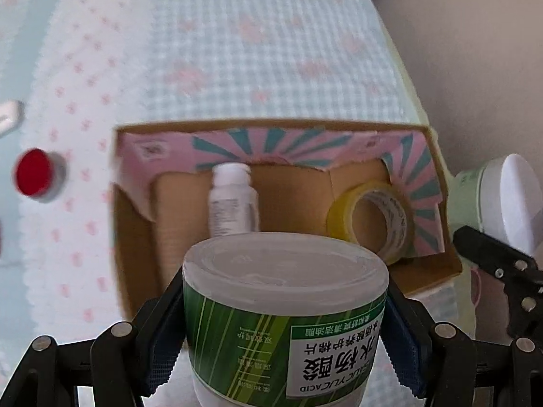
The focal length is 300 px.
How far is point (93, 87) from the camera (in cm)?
28.3
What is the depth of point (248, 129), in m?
0.25
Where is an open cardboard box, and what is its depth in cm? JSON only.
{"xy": [139, 248], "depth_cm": 23.2}
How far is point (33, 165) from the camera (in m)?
0.23
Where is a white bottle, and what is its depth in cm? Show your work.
Pixel: (233, 203)
Opposite edges: (208, 200), (257, 199)
Size in pixels = sqrt((257 - 208)**2 + (200 - 199)**2) = 49 px
Real size ~ 4.5 cm
Depth = focal length * real size / size in pixels = 300 * 4.5 / 49 = 27.6 cm
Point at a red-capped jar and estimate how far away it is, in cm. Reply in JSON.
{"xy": [38, 175], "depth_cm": 23.3}
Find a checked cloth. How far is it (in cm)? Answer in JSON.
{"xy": [235, 44], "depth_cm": 34.9}
